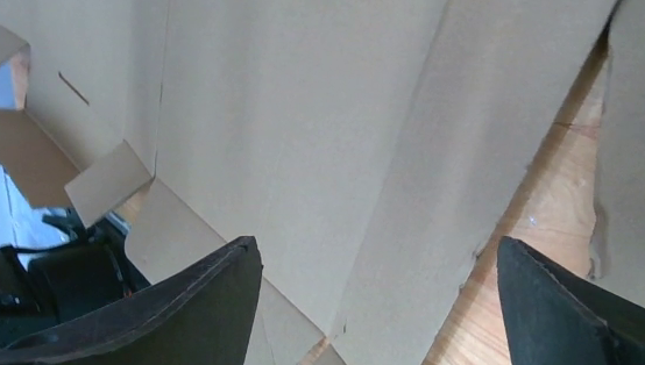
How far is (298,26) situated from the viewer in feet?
0.834

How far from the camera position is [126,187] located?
1.335 feet

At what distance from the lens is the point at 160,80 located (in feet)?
1.184

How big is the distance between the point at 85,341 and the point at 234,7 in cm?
24.1

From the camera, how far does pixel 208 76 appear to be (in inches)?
12.55

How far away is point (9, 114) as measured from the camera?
52.6 centimetres

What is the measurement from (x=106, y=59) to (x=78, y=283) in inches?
7.04

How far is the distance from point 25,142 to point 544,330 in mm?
511

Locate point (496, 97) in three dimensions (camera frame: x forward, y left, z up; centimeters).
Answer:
(18.5, -6.7, 3.3)

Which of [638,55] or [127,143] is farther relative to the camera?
[127,143]

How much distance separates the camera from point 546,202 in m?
0.179

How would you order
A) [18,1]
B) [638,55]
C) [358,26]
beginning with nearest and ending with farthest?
1. [638,55]
2. [358,26]
3. [18,1]

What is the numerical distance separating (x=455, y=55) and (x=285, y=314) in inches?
7.67

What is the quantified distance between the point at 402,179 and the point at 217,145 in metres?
0.146

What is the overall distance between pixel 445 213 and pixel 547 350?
0.118 m

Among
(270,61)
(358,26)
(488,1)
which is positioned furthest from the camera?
(270,61)

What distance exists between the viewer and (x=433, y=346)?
23.5 centimetres

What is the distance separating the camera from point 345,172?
252mm

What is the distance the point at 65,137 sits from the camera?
0.513 metres

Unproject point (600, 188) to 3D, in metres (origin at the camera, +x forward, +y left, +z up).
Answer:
(0.165, -0.097, -0.002)

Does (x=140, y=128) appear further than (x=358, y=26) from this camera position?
Yes

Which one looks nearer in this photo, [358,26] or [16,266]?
[358,26]

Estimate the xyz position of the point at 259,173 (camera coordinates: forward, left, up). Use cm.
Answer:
(30.4, 3.7, 0.5)
